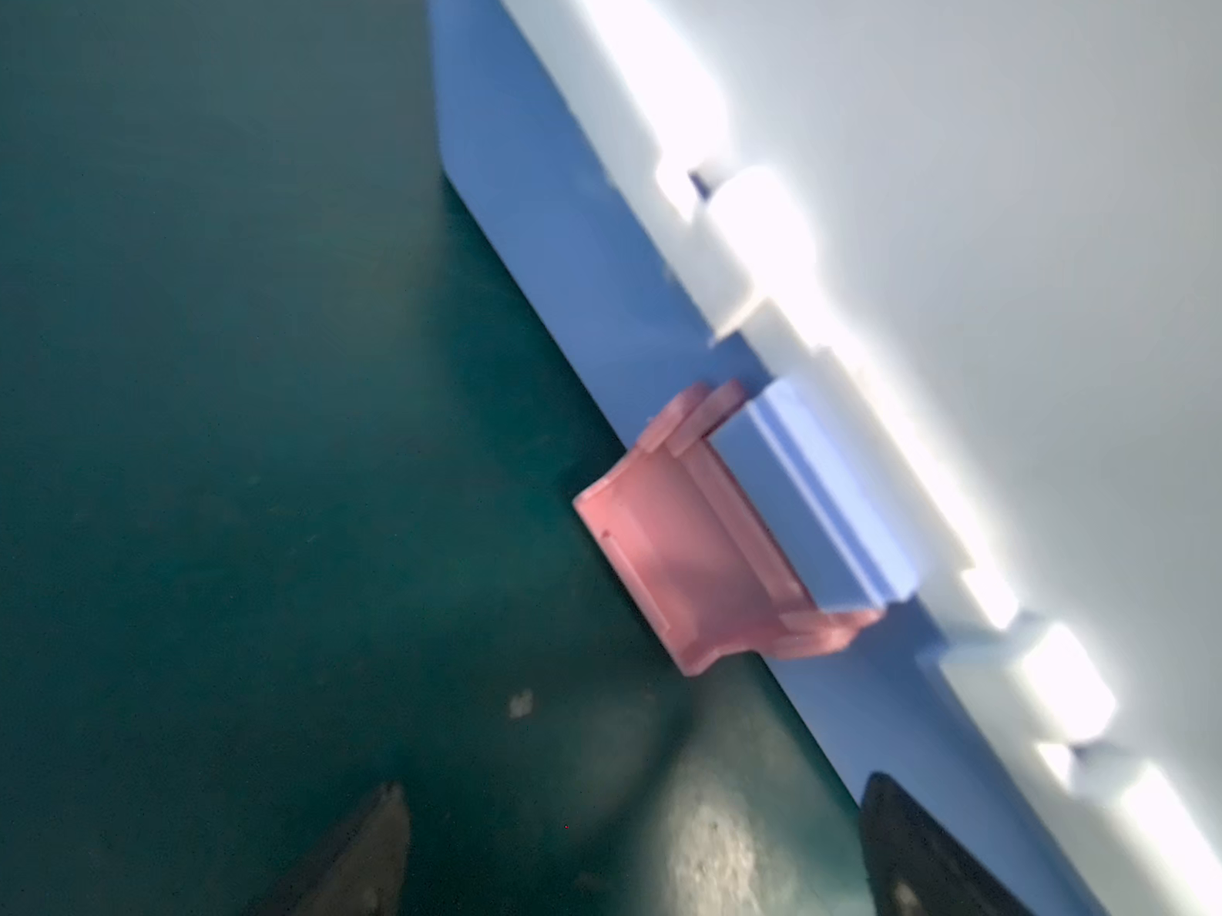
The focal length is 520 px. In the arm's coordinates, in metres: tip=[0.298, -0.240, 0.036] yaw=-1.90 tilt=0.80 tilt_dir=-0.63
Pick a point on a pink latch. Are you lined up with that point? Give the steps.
Pink latch: pixel (676, 525)
Going straight down, the gripper lands at: (596, 766)
Error right in the picture ≈ 0.009 m
Error up in the picture ≈ 0.045 m
Picture right, in the arm's axes = (cos(yaw), sin(yaw)) = (cos(-1.90), sin(-1.90)) = (-0.323, -0.946)
Picture up, in the arm's axes = (-sin(yaw), cos(yaw)) = (0.946, -0.323)
Move = error right × picture right + error up × picture up = 0.009 × (-0.323, -0.946) + 0.045 × (0.946, -0.323) = (0.040, -0.023) m
Target = tip + move = (0.298, -0.240) + (0.040, -0.023) = (0.338, -0.263) m
Distance to move = √(0.040² + (-0.023)²) = 0.046 m
Lined up (within 0.02 m)? 0.046 ≥ 0.02, so no
